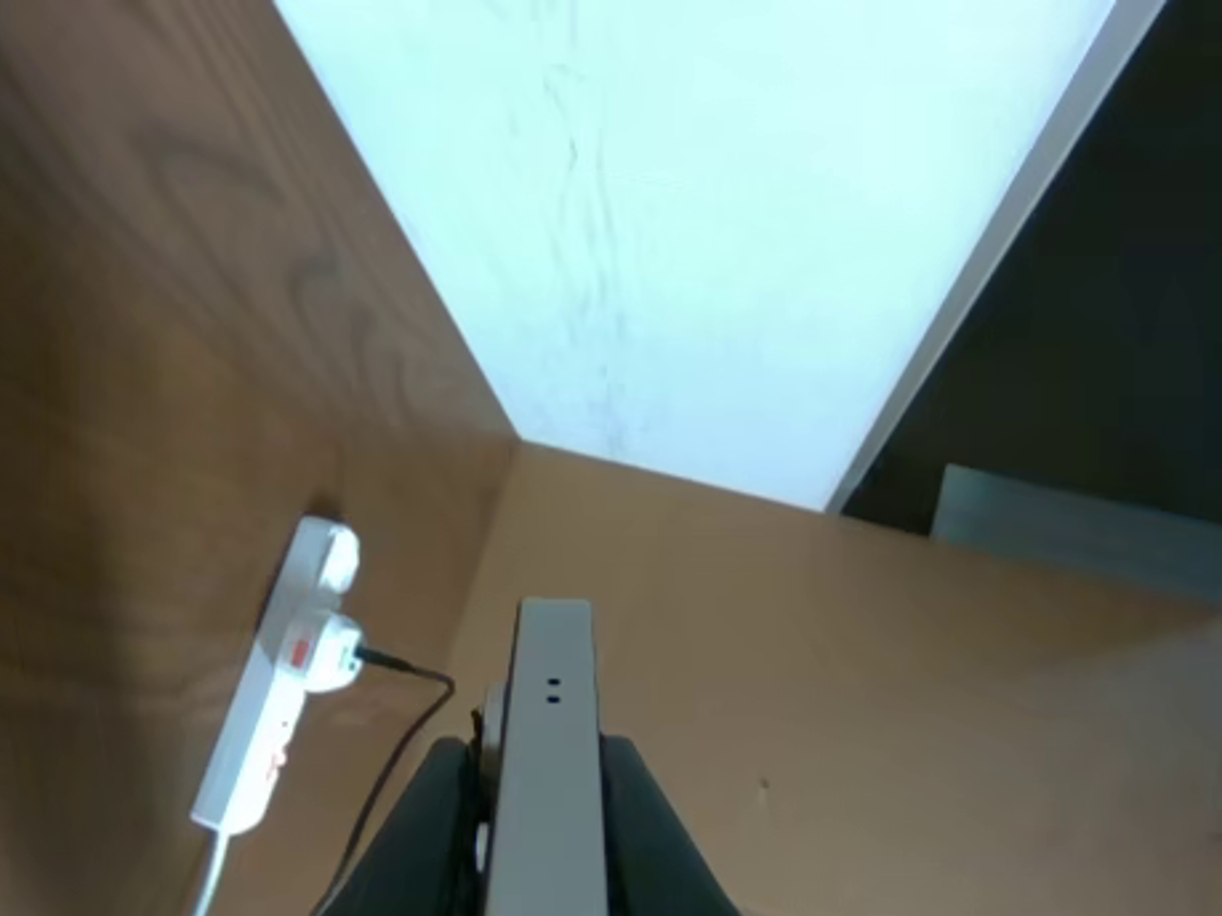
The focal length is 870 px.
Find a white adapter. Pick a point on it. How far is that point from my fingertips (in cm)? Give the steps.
Where the fingertips would meet: pixel (518, 786), depth ≈ 9.5 cm
White adapter: pixel (304, 661), depth ≈ 54.5 cm
Forward = object depth - fingertip depth = 54.5 - 9.5 = 45.0 cm
Right of the fingertips ≈ -13.9 cm
Down from the fingertips ≈ 8.0 cm
Distance = √(forward² + right² + down²) = √(45.0² + (-13.9)² + 8.0²) = 47.8 cm
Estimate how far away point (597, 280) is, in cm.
60.7
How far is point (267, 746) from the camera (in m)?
0.569
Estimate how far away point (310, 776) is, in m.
0.712
